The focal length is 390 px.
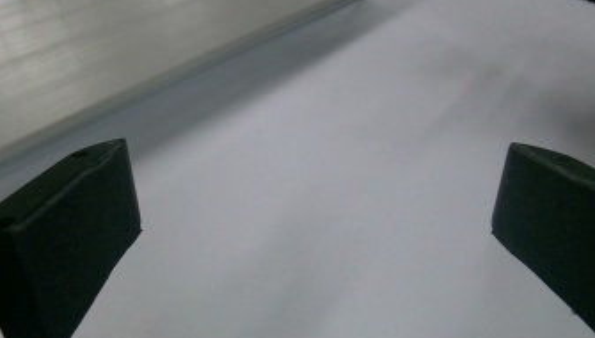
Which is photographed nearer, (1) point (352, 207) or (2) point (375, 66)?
(1) point (352, 207)

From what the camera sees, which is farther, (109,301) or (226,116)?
(226,116)

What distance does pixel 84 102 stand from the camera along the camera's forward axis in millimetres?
230

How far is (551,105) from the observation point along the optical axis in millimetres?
324

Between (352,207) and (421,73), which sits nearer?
(352,207)

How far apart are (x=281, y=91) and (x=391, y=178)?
0.333 ft

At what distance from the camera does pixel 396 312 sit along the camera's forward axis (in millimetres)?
186

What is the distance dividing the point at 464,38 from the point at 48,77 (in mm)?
355

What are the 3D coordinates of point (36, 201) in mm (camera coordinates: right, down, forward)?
(-44, 6, 63)

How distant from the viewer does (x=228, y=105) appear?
262mm

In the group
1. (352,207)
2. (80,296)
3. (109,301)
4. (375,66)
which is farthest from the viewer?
(375,66)

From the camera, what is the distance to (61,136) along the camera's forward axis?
21.6 centimetres

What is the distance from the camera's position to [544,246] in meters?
0.08

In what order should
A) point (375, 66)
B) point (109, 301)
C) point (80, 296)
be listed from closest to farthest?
point (80, 296), point (109, 301), point (375, 66)

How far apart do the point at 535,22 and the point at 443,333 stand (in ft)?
1.28

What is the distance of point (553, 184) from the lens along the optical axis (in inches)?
3.14

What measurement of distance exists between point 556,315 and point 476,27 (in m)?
0.30

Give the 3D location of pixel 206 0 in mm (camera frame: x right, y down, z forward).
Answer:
(-77, -143, 325)

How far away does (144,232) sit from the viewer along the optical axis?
0.19 m

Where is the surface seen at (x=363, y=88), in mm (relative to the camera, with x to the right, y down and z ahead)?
(51, -63, 299)

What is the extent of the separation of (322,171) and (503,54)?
0.25m

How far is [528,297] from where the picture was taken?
0.664ft

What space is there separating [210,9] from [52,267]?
0.968ft
